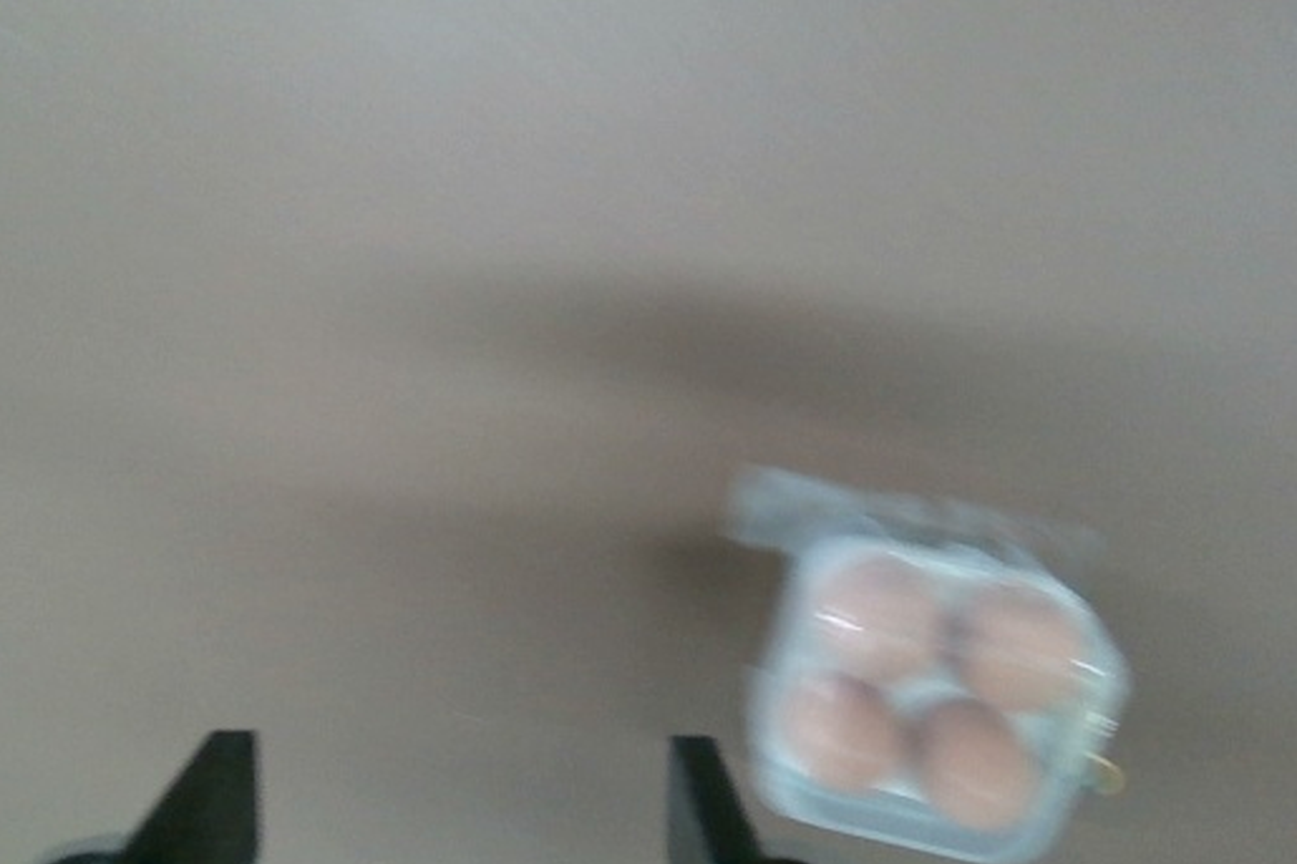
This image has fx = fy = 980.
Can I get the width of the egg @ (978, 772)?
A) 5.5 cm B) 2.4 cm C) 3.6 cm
C)
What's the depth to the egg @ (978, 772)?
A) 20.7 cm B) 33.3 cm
B)
